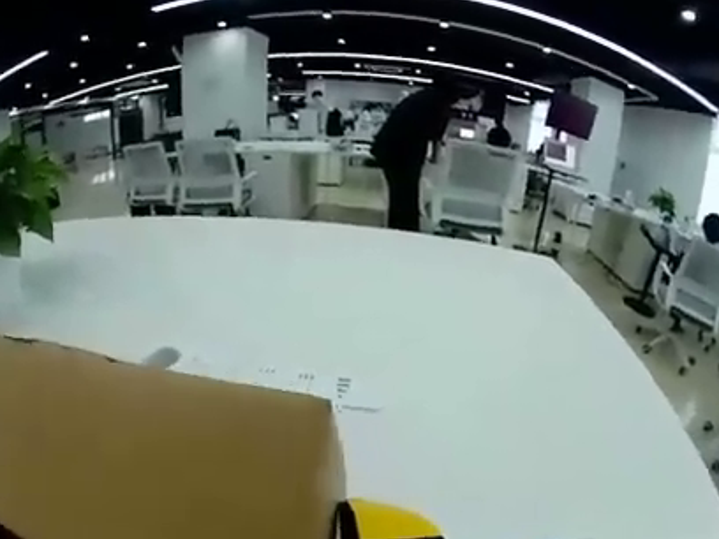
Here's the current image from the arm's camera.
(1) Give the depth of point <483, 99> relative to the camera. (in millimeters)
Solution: 2904
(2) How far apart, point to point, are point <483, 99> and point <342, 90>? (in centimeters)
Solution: 323
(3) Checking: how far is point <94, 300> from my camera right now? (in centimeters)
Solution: 50
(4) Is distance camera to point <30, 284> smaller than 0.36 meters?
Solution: no
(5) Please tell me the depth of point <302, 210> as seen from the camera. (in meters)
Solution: 3.49
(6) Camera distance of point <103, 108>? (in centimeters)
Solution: 463
